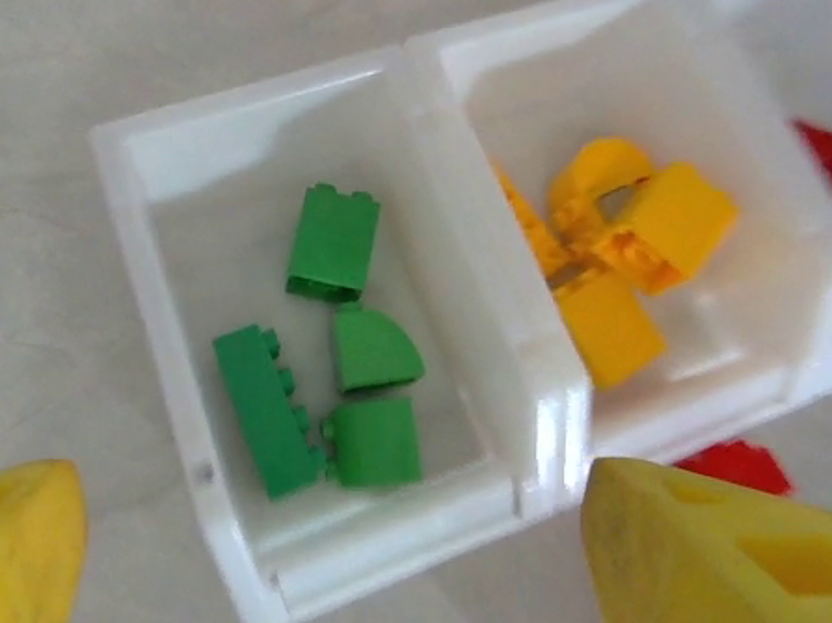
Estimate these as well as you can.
The direction the containers at (281, 95) must move sideways to be horizontally centred in the image is right.
In camera directions, the shorter green brick at (334, 240) must be moved to the containers at (281, 95) by 1.9 centimeters left, 5.4 centimeters up and 3.0 centimeters back.
Vertical direction in the photo, the shorter green brick at (334, 240) to the long green brick at (263, 408): down.
